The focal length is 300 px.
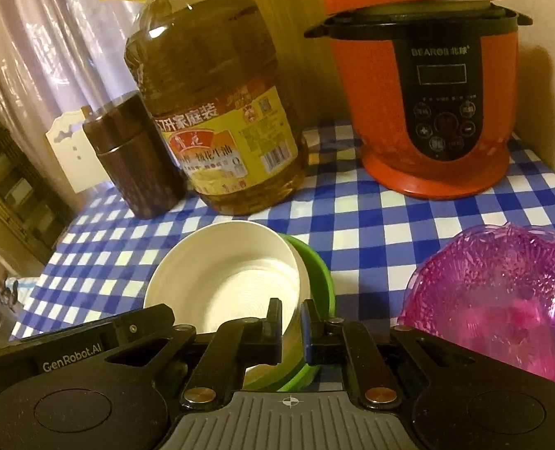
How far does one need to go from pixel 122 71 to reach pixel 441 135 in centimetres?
149.0

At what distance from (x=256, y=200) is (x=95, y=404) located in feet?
1.12

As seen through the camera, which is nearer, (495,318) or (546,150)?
(495,318)

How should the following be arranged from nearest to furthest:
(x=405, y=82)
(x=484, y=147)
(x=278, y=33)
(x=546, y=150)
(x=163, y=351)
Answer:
(x=163, y=351)
(x=405, y=82)
(x=484, y=147)
(x=546, y=150)
(x=278, y=33)

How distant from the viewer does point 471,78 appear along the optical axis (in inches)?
7.90

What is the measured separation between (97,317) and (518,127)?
664mm

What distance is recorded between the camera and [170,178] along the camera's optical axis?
480 mm

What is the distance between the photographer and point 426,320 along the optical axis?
186 millimetres

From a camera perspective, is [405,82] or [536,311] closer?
[536,311]

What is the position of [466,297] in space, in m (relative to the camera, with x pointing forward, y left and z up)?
(0.202, -0.146, -0.055)

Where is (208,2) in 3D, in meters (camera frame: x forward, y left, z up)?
(0.251, 0.073, 0.230)

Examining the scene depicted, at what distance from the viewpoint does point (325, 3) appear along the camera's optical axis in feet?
0.86

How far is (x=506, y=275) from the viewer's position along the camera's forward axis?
0.19 metres

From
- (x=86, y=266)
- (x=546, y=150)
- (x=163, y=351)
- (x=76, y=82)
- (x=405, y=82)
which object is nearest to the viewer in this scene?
(x=163, y=351)

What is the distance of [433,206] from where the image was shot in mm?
306

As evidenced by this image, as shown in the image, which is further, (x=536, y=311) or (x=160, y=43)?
(x=160, y=43)

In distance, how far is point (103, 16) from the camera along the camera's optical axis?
1028mm

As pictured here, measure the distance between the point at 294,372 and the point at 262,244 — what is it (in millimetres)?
87

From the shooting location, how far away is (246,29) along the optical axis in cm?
28.1

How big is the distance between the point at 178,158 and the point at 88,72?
135.0 centimetres

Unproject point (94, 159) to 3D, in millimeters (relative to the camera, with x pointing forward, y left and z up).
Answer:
(1232, 853, 306)

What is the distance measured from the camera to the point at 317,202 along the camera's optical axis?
0.38m

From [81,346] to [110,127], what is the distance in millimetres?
382
